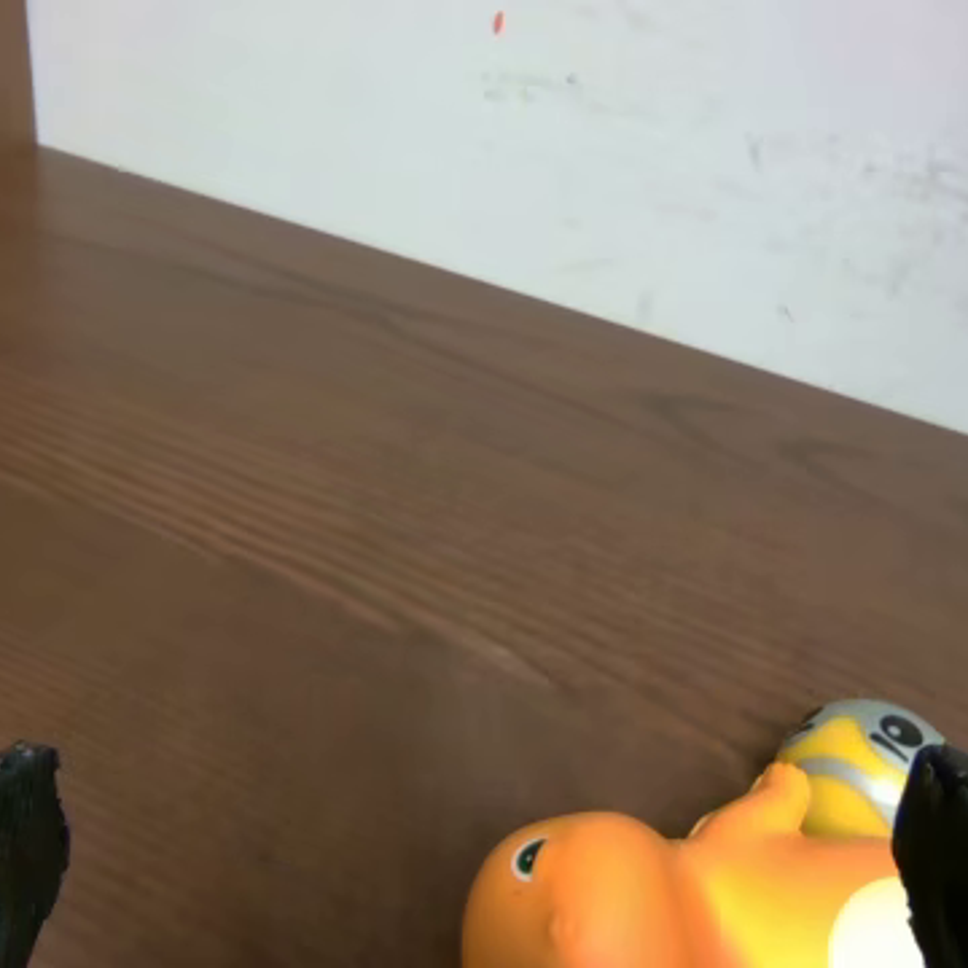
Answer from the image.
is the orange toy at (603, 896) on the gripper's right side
yep
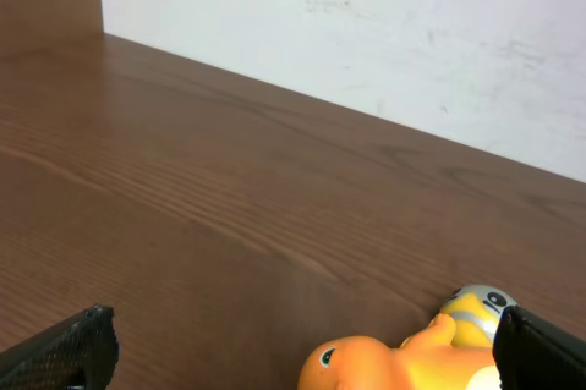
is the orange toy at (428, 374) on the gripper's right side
yep
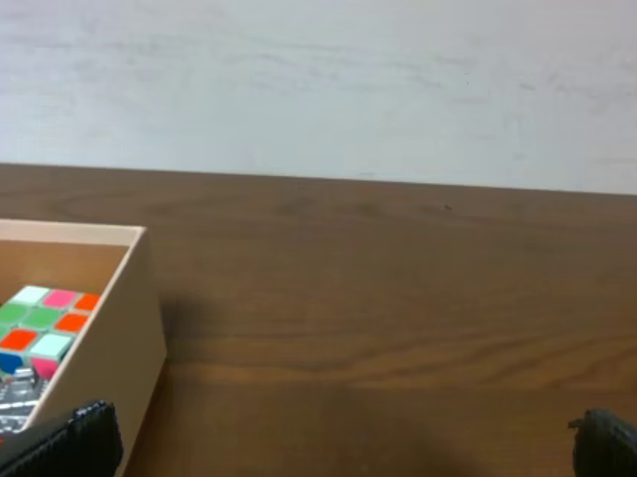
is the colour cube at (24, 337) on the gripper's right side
nope
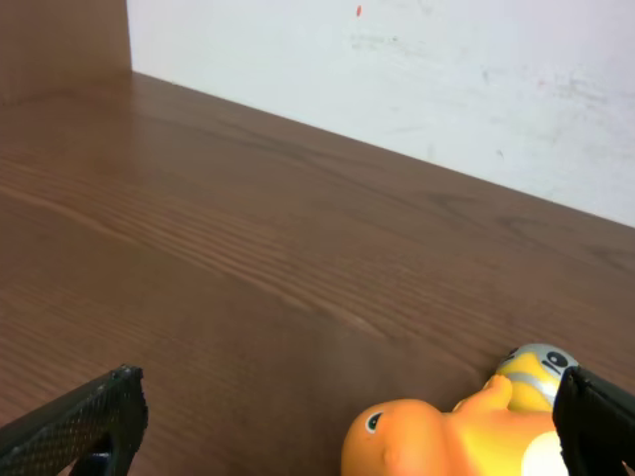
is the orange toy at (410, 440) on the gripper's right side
yep
